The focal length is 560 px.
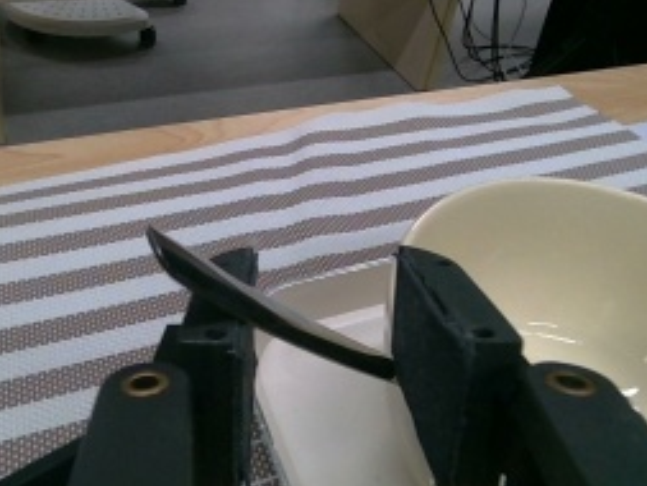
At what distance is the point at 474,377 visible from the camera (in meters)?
0.075

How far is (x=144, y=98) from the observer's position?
4.592 feet

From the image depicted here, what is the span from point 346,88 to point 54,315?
1473 millimetres

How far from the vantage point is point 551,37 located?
4.572 feet

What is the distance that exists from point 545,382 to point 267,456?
0.392 ft

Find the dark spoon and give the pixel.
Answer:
[264,308]

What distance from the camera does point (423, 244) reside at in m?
0.158

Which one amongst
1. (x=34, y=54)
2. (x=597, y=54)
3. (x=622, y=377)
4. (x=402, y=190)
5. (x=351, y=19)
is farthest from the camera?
(x=351, y=19)

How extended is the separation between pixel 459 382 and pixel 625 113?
380mm

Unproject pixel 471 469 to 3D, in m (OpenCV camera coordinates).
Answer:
(0.021, 0.032, 0.079)

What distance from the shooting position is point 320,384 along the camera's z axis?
0.191 metres

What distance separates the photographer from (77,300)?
8.01 inches

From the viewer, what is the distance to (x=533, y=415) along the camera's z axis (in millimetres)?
69

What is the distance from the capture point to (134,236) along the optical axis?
9.19 inches

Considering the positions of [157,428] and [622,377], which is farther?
[622,377]

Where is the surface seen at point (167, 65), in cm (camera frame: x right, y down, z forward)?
(-44.3, -50.3, 154.6)

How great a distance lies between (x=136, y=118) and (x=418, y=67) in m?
0.822

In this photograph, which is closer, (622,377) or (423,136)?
(622,377)
